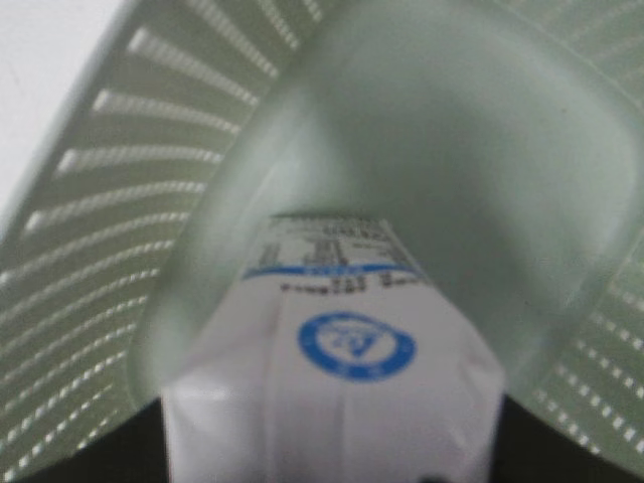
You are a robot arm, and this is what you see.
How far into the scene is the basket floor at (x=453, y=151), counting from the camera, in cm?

16 cm.

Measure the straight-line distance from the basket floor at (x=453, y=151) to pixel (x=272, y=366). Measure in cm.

Approximately 12 cm.

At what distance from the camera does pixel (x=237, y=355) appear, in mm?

68 mm or so.

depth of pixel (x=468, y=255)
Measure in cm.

It's roughly 17 cm from the lens.

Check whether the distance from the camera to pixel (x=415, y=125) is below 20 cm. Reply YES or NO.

YES

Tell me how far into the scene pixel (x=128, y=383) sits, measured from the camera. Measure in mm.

It's 166 mm away.

